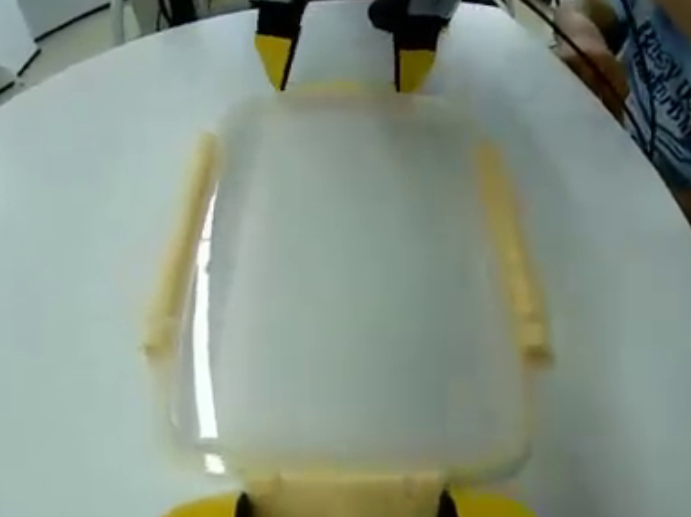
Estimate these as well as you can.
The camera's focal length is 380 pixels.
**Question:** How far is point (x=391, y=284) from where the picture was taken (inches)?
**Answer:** 6.0 inches.

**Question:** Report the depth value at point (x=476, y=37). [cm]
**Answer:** 29.4 centimeters.

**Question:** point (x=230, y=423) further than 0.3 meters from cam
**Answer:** No.

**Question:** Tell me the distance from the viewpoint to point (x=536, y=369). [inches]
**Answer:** 5.2 inches.

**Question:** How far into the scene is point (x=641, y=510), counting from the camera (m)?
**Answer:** 0.095 meters.

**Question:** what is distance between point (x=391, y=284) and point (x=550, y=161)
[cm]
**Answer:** 13.3 centimeters.

